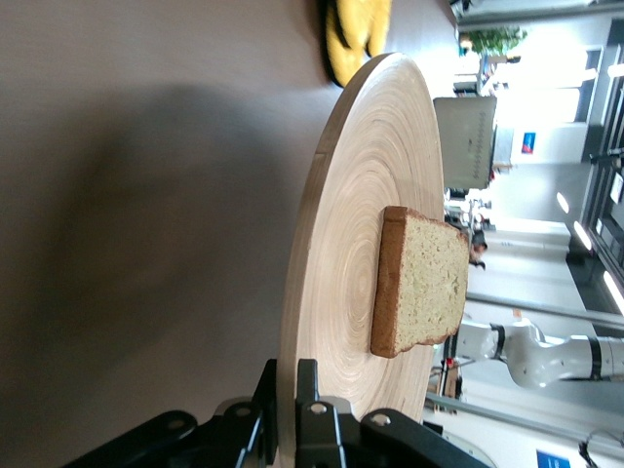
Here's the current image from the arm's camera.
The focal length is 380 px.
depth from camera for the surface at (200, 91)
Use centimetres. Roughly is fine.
22
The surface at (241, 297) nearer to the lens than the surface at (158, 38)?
No.
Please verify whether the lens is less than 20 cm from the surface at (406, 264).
No.
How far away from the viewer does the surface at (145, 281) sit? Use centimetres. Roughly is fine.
20
